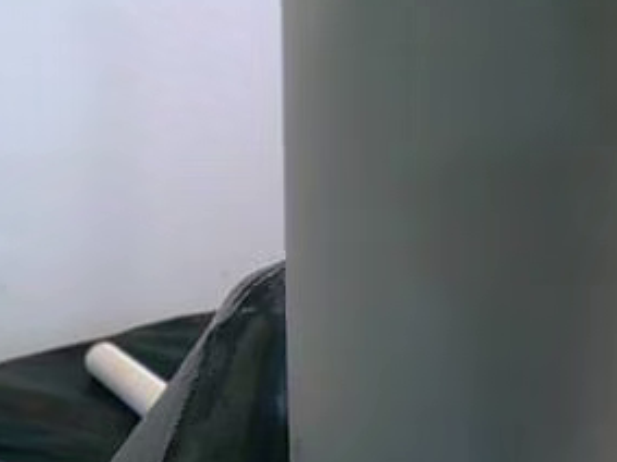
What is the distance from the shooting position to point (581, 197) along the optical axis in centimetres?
5.3

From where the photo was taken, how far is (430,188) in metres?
0.057

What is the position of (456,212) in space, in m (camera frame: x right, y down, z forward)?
(0.010, -0.001, 0.056)

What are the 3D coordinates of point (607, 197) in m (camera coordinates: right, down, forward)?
(0.018, -0.002, 0.052)

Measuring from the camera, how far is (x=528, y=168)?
0.053 m

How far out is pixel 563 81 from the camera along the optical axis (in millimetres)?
51

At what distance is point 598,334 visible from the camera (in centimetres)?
5.5

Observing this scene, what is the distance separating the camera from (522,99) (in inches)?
2.04

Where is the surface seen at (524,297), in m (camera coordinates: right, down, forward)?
(0.014, 0.004, 0.056)

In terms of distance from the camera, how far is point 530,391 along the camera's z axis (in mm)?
57

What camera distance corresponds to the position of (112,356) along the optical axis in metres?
0.727

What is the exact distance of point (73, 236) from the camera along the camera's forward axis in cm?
70.4
